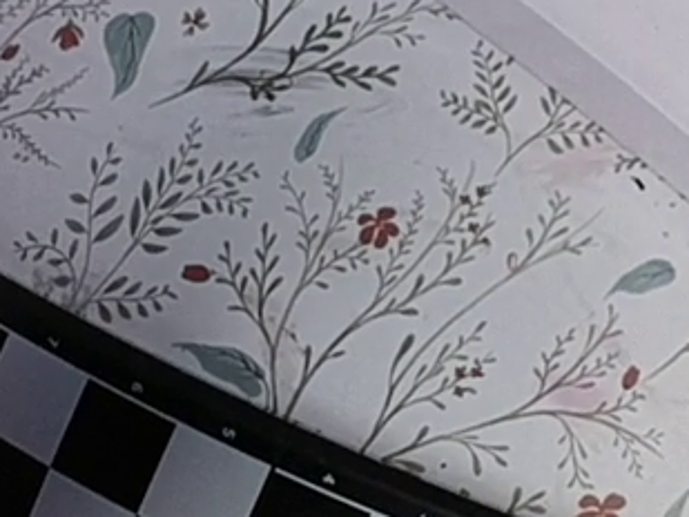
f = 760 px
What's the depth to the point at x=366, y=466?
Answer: 22.4 cm
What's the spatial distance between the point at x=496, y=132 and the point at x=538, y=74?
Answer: 2.7 cm
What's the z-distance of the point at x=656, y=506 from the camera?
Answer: 23.4 cm
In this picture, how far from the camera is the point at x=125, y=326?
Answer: 24.7 cm
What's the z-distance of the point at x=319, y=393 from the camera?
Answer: 24.3 cm
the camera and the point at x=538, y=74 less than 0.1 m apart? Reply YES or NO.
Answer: NO
